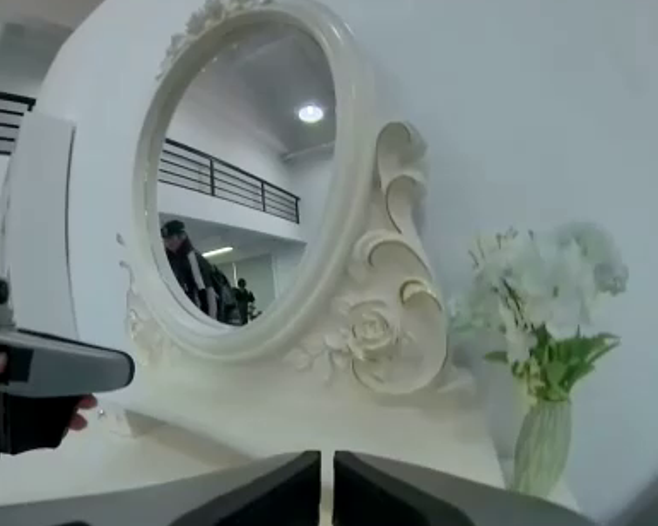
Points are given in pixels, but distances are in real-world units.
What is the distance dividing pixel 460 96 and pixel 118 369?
0.428 meters

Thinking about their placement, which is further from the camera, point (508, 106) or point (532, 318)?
point (508, 106)

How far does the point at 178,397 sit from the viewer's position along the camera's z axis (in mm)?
347

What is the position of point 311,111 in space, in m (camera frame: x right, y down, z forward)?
(-0.024, -0.223, 0.367)

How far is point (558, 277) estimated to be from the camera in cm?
13.0

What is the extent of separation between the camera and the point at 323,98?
35.4 cm

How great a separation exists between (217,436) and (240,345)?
14.2 cm

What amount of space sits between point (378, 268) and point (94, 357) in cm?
26.5

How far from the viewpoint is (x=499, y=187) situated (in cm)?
26.6

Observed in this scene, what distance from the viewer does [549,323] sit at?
0.415 ft

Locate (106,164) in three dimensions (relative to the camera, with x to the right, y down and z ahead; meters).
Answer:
(-0.619, -0.311, 0.602)

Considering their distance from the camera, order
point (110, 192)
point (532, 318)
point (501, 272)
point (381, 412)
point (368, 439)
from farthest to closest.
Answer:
point (110, 192) → point (381, 412) → point (368, 439) → point (501, 272) → point (532, 318)

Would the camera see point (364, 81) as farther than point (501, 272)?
Yes

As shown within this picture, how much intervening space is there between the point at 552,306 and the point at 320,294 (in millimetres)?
232

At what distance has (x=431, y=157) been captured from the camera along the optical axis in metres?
0.291

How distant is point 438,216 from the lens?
0.935 ft

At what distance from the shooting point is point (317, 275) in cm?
30.6

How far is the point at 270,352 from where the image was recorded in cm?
34.4

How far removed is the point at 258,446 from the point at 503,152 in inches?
16.37

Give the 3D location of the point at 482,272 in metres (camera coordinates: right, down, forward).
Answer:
(0.120, 0.004, 0.188)

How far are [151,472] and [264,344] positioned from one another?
10.97 inches

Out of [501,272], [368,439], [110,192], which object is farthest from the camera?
[110,192]

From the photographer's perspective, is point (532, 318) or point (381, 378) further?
point (381, 378)
